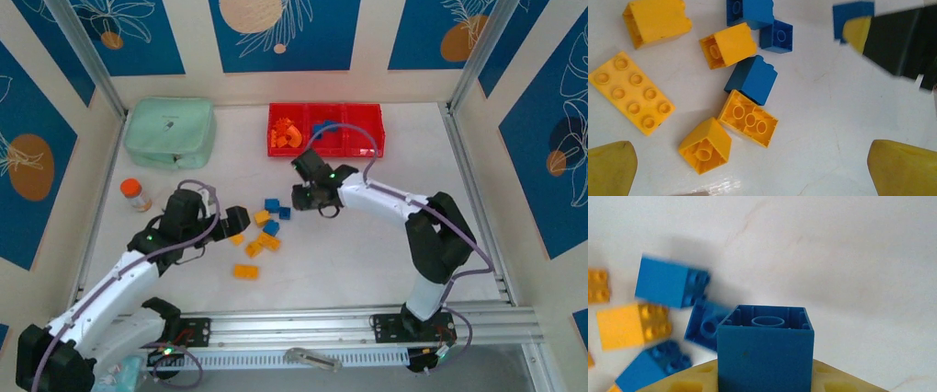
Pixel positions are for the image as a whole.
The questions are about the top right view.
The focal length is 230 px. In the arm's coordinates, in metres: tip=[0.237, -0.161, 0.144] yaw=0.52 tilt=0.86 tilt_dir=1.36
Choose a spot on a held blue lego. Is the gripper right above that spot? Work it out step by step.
Held blue lego: pixel (844, 14)
Going straight down, the gripper lands at: (661, 128)
Error right in the picture ≈ 0.154 m
Error up in the picture ≈ 0.106 m
Picture right, in the arm's axes = (cos(yaw), sin(yaw)) = (cos(0.52), sin(0.52)) = (0.868, 0.497)
Picture up, in the arm's axes = (-sin(yaw), cos(yaw)) = (-0.497, 0.868)
Move = error right * picture right + error up * picture up = 0.154 * (0.868, 0.497) + 0.106 * (-0.497, 0.868) = (0.081, 0.169) m
New position = tip + move = (0.237, -0.161) + (0.081, 0.169) = (0.318, 0.008) m
Distance to move = sqrt(0.081^2 + 0.169^2) = 0.187 m
Lined up (within 0.02 m)? 0.187 >= 0.02, so no
